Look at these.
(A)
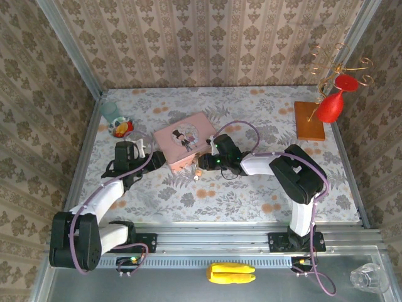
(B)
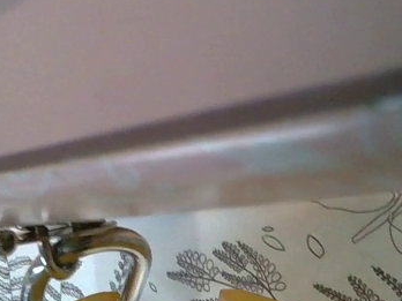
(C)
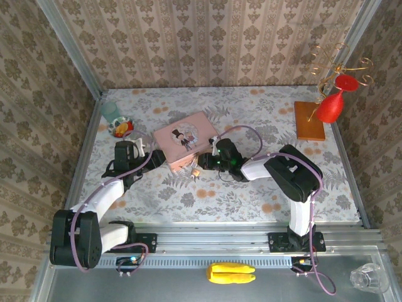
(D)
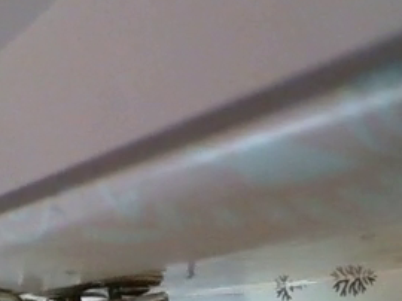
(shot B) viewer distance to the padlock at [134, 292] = 13 cm
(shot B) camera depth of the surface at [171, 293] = 13 cm
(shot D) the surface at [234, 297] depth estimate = 13 cm
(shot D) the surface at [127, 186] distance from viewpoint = 4 cm
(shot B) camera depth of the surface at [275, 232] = 11 cm
